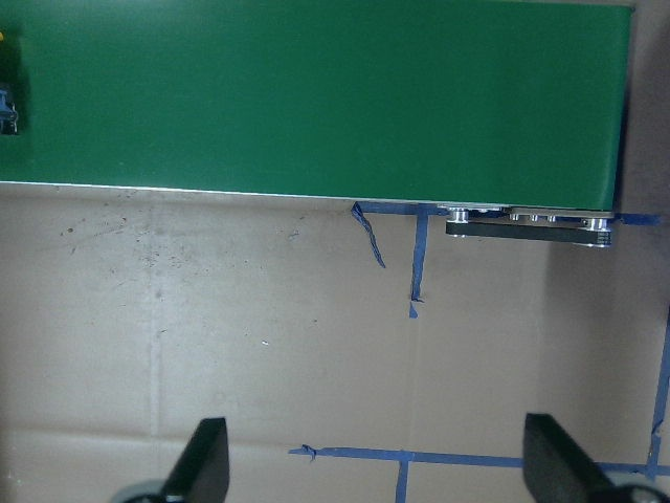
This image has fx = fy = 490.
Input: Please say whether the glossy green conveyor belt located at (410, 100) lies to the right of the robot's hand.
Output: yes
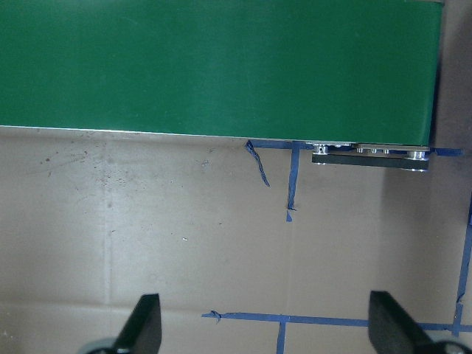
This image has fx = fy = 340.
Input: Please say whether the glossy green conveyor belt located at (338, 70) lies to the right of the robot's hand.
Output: yes
